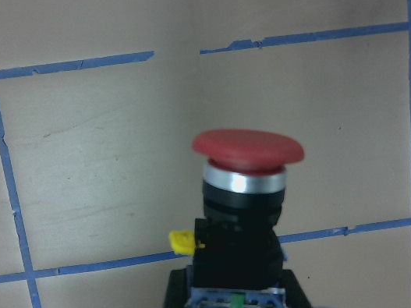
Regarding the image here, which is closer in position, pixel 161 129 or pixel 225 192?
pixel 225 192

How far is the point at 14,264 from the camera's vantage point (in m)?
0.432

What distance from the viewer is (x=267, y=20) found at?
1.353 ft

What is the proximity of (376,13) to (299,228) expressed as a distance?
270 millimetres

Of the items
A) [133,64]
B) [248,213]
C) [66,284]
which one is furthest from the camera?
[66,284]

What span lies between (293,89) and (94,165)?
250 mm

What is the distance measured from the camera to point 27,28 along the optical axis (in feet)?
1.296

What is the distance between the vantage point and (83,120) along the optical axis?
41.4 cm

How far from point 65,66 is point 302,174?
303mm

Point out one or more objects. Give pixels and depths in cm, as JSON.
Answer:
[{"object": "button", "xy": [245, 150], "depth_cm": 13.5}]

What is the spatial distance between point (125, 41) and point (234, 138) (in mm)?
303

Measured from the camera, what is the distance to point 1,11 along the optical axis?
39.0cm

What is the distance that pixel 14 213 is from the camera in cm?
42.3

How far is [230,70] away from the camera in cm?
41.8

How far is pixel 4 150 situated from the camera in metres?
0.412

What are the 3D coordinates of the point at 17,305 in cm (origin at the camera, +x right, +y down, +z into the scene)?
(-23.2, 18.8, 44.0)

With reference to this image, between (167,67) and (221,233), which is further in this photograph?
(167,67)

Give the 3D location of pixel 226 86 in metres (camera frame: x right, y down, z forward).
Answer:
(0.024, -0.078, 0.420)
